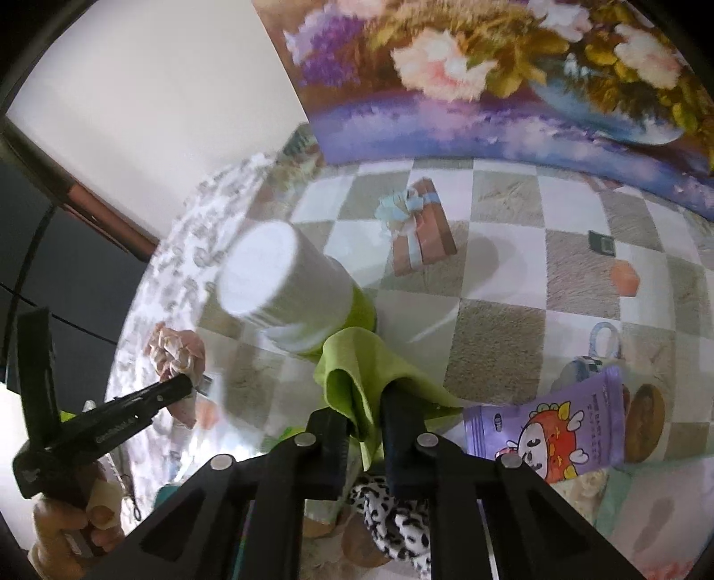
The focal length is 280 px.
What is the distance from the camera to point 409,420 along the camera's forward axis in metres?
0.09

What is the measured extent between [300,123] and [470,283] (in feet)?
1.11

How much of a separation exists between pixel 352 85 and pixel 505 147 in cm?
15.4

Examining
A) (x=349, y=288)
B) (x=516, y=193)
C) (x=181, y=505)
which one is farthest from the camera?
(x=516, y=193)

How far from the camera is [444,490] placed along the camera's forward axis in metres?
0.05

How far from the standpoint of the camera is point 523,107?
0.15 metres

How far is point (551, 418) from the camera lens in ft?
0.35

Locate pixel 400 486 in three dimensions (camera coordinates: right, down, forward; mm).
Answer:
(10, 46, 62)

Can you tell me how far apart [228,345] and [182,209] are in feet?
1.31

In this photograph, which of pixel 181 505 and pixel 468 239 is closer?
pixel 181 505

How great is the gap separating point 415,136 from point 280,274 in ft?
0.70

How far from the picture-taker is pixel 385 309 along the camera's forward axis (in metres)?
0.20

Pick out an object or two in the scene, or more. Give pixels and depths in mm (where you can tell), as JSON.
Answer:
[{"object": "lime green cloth", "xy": [357, 374]}, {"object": "black-and-white spotted cloth", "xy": [392, 522], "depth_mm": 91}, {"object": "white-lidded green tub", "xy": [290, 285], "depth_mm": 107}, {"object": "purple snack bag", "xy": [553, 432], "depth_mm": 103}, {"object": "checkered tablecloth", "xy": [491, 276], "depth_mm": 175}]

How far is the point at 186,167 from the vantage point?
484 millimetres

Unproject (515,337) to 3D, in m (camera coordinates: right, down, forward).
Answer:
(0.098, 0.014, 0.155)

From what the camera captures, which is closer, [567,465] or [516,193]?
[567,465]

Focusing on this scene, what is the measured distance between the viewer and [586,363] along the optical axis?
0.423 ft

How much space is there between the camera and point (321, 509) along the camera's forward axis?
146 millimetres
